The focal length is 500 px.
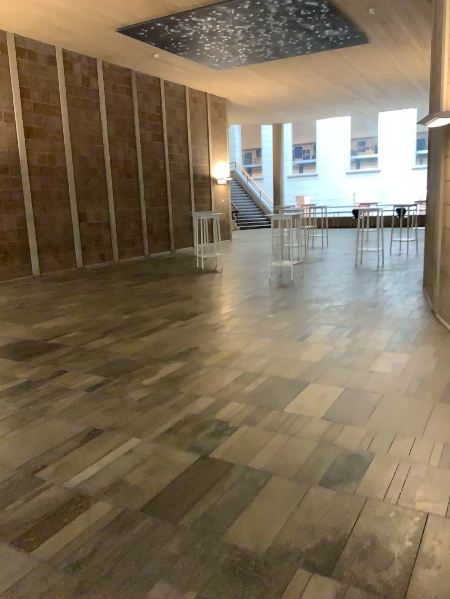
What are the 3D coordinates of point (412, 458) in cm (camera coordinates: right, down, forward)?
(106, 91, 282)

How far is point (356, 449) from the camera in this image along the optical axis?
295cm

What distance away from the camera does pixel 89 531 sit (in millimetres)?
2293

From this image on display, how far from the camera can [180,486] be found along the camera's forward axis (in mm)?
2627

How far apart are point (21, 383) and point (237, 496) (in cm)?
241

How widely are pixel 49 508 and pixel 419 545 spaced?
1.74 meters

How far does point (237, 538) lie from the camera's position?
2215 mm

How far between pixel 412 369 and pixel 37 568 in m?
3.21

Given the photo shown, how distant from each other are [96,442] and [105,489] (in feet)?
1.81

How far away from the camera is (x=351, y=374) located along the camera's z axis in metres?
4.16

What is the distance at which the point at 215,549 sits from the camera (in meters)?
2.14

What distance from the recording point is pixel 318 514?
2.36 metres

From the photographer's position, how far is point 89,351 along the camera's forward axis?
4.92 m

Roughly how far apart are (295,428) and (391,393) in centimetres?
94

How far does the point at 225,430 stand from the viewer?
10.7ft

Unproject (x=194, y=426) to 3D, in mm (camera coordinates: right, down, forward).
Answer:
(-210, 858, 3326)

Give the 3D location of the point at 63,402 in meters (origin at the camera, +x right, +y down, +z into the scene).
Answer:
(-1.23, 0.79, 3.76)
